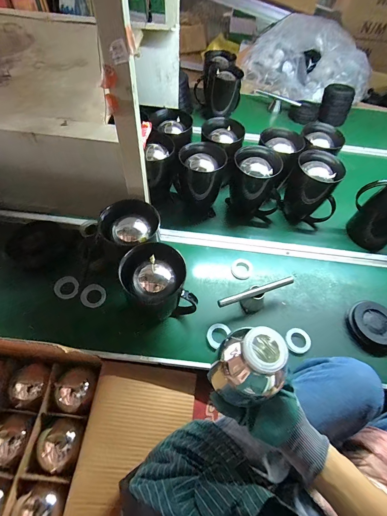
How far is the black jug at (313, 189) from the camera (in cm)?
80.7
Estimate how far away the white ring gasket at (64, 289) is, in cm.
67.3
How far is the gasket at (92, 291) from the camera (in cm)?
67.2
